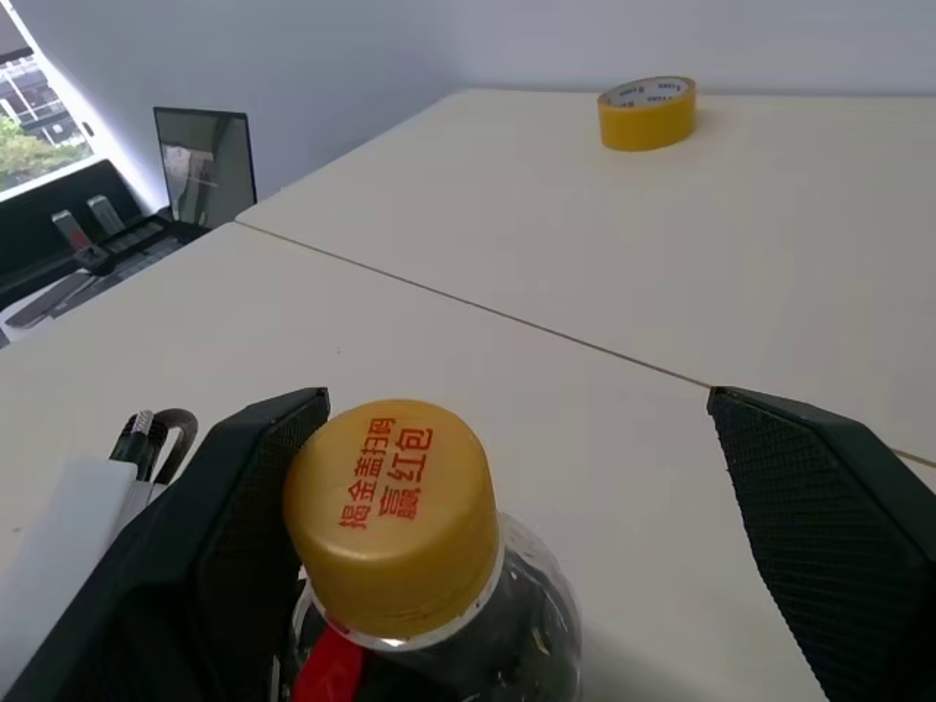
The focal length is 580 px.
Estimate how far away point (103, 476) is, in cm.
10.8
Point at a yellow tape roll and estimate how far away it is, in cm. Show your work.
Position in the image: (648, 113)
Edges: (598, 113), (693, 113)
Size in pixels = 693 - 598 = 95 px
True size ≈ 8.0 cm
Depth = focal length · true size / size in pixels = 580 · 8.0 / 95 = 48.8 cm
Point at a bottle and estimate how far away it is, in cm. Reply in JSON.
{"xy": [430, 578], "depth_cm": 7.6}
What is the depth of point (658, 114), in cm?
48.1
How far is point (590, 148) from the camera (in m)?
0.535
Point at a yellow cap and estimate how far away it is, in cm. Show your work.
Position in the image: (388, 496)
Edges: (354, 410), (440, 625)
Size in pixels = √((440 - 354)² + (625 - 410)²) = 232 px
True size ≈ 3.3 cm
Depth = focal length · true size / size in pixels = 580 · 3.3 / 232 = 8.2 cm
